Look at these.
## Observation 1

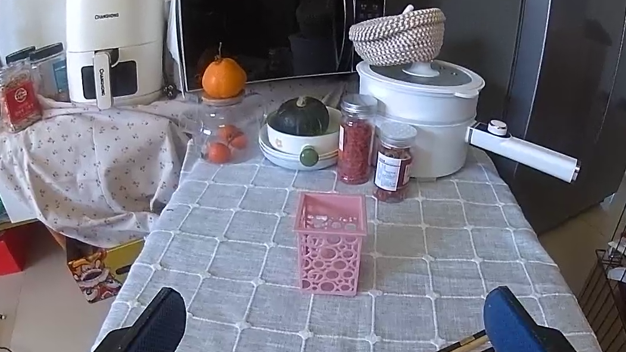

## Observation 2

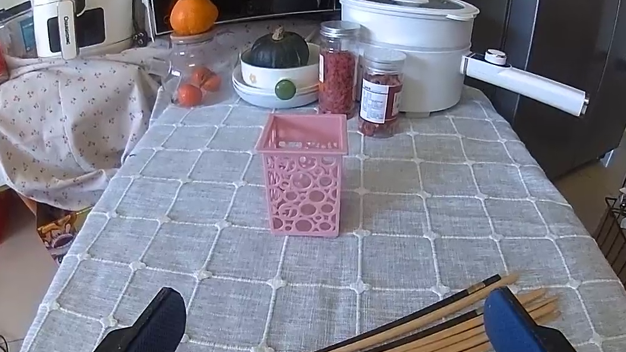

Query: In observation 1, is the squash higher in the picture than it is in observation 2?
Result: no
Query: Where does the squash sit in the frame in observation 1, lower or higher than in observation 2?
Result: lower
